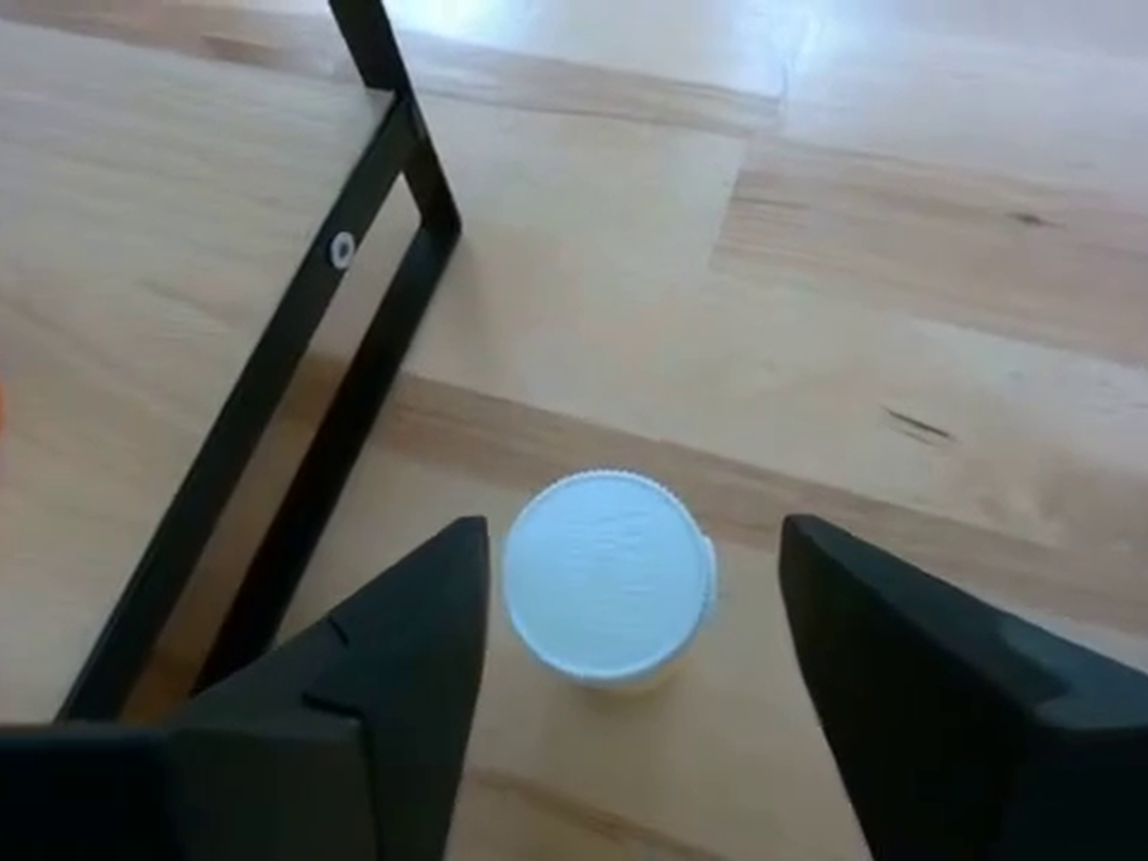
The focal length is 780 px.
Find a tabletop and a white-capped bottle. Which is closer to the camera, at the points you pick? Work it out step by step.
Tabletop: pixel (1063, 314), depth ≈ 16.5 cm
White-capped bottle: pixel (608, 582), depth ≈ 9.7 cm
Comparison: 9.7 < 16.5
Answer: white-capped bottle
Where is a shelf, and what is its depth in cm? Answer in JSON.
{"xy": [290, 328], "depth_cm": 14.1}
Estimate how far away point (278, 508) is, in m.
0.16
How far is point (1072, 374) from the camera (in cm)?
16.0
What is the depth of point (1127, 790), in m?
0.05
